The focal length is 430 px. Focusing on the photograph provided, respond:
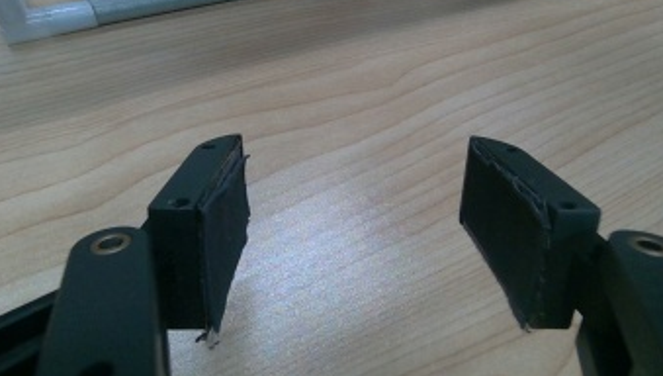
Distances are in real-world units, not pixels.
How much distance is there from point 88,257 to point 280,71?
137 mm

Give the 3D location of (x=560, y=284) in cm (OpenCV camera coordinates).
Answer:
(4.3, 1.8, 8.0)

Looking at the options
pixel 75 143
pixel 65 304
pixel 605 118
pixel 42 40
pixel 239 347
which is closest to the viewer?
pixel 65 304

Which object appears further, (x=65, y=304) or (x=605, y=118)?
(x=605, y=118)

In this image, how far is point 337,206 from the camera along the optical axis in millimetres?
161

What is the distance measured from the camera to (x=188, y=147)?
0.16 m

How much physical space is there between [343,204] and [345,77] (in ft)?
0.22

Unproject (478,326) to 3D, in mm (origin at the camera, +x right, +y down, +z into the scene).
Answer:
(51, 48, 148)

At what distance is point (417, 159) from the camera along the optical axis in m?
0.18

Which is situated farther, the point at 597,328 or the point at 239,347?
the point at 239,347

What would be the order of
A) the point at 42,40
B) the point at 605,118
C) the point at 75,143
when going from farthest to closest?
the point at 605,118 > the point at 42,40 > the point at 75,143

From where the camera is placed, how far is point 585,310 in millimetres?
76

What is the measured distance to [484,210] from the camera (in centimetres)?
10.0

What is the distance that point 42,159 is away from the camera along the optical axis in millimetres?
148

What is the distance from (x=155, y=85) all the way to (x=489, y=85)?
157 millimetres

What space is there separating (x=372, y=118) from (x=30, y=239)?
0.439 feet

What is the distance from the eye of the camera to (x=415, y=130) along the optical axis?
18.7 cm

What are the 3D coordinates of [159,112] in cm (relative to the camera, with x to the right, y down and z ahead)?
(-6.8, -3.0, 16.7)

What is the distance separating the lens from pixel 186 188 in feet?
0.27

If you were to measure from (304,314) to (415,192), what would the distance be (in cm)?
6.6

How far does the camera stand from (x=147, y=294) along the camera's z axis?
0.204 ft

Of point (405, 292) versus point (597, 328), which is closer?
point (597, 328)

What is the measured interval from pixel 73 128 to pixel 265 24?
98 mm
